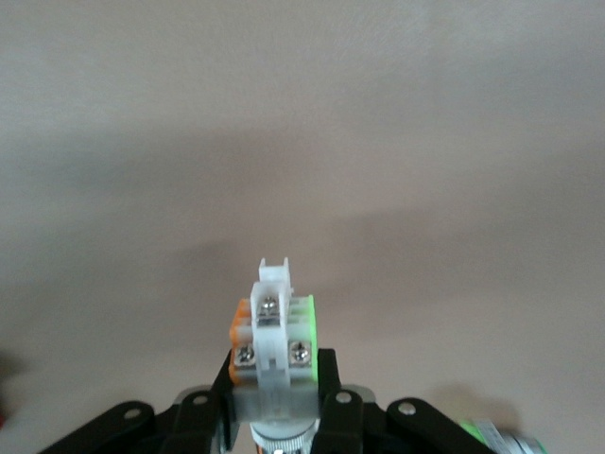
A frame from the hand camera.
[request] Distance of the terminal block at <272, 331> from the lens? Answer in a sentence.
[reply] The camera is separated from the terminal block at <272, 331> by 11.9 cm.
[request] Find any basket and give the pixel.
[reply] I can't spot any basket.
[request] depth from camera for point <221, 203>
Answer in a sentence.
[reply] The estimated depth of point <221, 203> from the camera is 19.6 cm.
[request] So how far away from us is point <77, 261> in this picture? Answer in a sentence.
[reply] The range from the camera to point <77, 261> is 20.3 cm.
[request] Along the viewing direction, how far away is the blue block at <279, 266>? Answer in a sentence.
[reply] No blue block in view, so I can't say.
